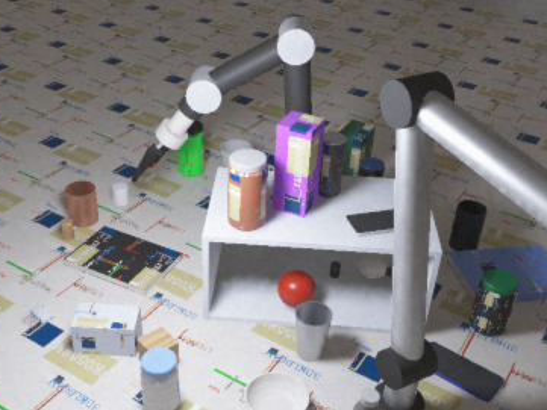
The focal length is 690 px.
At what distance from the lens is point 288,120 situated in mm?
1334

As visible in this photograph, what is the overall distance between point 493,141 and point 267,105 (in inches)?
59.20

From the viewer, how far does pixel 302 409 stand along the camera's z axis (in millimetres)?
1234

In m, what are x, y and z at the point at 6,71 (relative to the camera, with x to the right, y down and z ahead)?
(-0.976, -0.488, 2.493)

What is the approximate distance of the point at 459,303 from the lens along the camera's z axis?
1536mm

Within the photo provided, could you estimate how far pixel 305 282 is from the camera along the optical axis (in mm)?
1440

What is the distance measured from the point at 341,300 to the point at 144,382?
499mm

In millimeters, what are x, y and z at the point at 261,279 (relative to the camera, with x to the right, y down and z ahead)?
(-28, 167, 1553)

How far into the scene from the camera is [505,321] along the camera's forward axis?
142.6cm

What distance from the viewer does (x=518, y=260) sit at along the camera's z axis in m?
1.636

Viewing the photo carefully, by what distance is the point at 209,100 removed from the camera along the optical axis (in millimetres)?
1519

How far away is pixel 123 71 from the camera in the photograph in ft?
8.326

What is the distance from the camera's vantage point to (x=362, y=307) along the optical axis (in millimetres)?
1489

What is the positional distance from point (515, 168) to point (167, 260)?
0.916m

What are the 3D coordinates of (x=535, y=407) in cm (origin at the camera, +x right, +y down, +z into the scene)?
(48.6, 37.8, 129.7)

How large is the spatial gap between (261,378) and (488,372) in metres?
0.446
